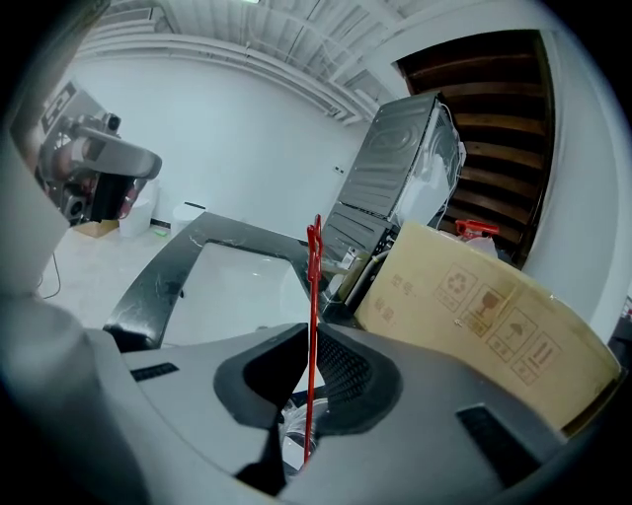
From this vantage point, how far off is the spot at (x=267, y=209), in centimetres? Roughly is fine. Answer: 243 cm.
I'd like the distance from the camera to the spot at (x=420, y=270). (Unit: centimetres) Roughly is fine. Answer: 26 cm.
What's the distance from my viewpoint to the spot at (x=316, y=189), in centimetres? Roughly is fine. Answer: 257 cm.
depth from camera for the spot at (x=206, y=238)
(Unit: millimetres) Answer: 429 mm.
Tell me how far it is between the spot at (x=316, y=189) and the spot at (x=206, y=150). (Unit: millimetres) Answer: 1931 mm.
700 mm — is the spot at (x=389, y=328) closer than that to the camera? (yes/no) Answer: Yes.
